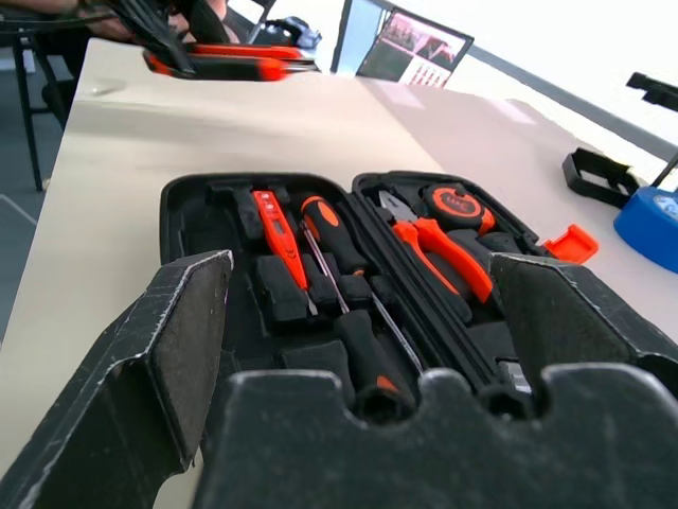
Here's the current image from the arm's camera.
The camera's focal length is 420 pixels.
From the viewpoint of this shot, is the spot at pixel (x=292, y=417) under 2.1 centimeters away? Return JSON.
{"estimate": false}
From the viewpoint of this shot, is the slim orange tester pen at (x=279, y=240) under 42 centimeters away? Return JSON.
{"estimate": true}
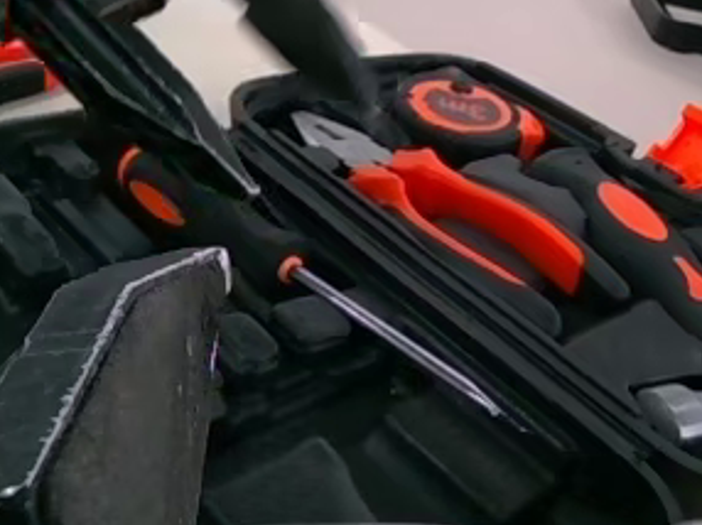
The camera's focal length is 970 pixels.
From the viewpoint of this shot, is the spot at pixel (x=651, y=315) under 17 centimeters away? Return JSON.
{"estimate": false}
From the viewpoint of this shot, is the spot at pixel (x=416, y=295) under 40 centimeters away? Return JSON.
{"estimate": true}
